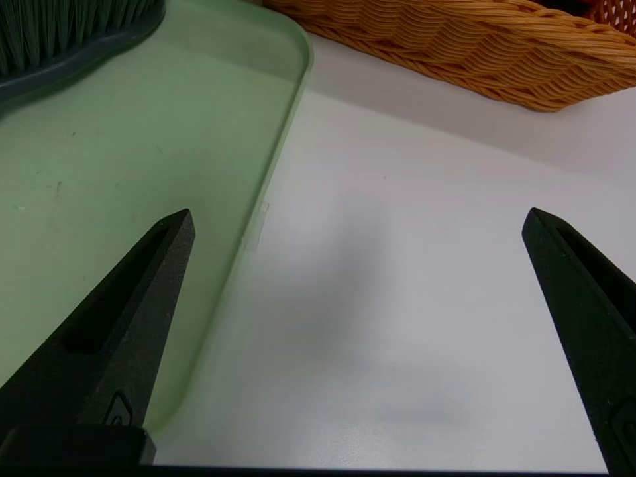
Checking: how far is the point at (275, 332) from my camera right now?
224 millimeters.
Checking: how far is the point at (567, 217) from my camera right now?
273 millimeters.
Checking: how far is the point at (212, 128) from my camera right now?
258 millimeters.
Checking: how far is the point at (381, 118) from my camera right now?
280 millimeters.
Checking: how far is the point at (389, 416) from my camera right now?
216 millimeters.
Checking: how far is the point at (368, 169) from my camera right now?
265 millimeters.
If I'm looking through this camera, how far away is the point at (143, 286)?
88 millimeters.
